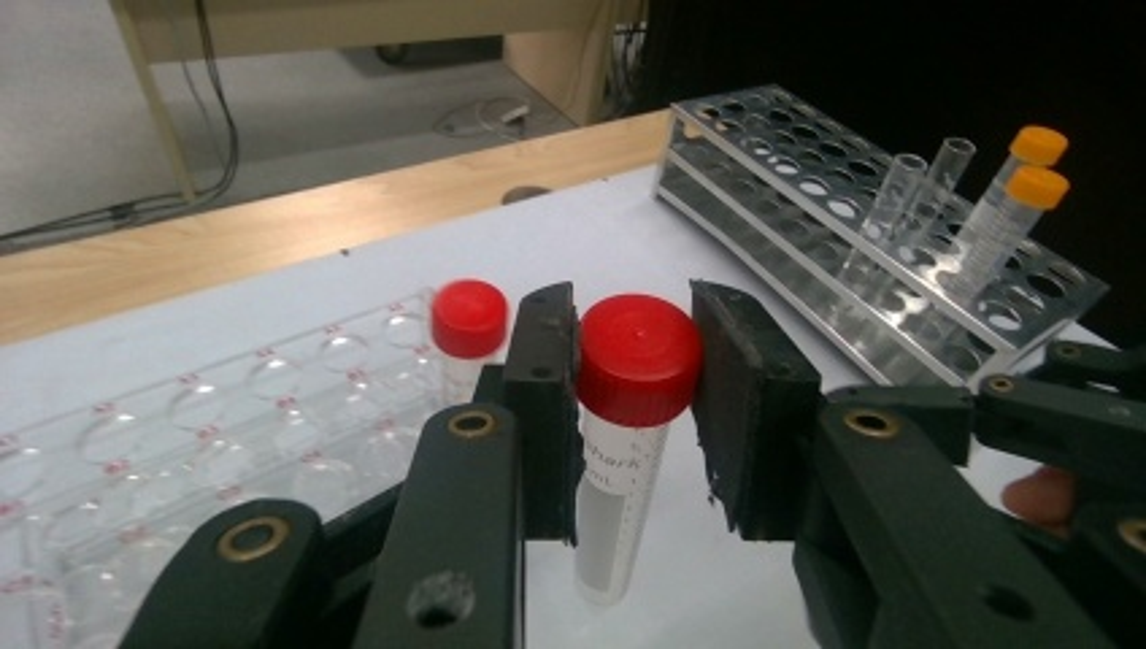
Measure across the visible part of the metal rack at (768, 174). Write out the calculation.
Real size ≈ 24.7 cm
Edges: (670, 138), (1024, 352)
Size in pixels = √((1024 - 670)² + (352 - 138)²) = 414 px
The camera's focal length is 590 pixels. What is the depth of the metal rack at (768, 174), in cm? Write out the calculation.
Distance = focal length × real size / size in pixels = 590 × 24.7 / 414 = 35.2 cm
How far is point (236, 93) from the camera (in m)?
1.83
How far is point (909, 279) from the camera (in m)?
0.29
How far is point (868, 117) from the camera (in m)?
1.03
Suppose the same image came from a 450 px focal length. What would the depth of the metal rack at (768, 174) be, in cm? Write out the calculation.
Distance = focal length × real size / size in pixels = 450 × 24.7 / 414 = 26.8 cm
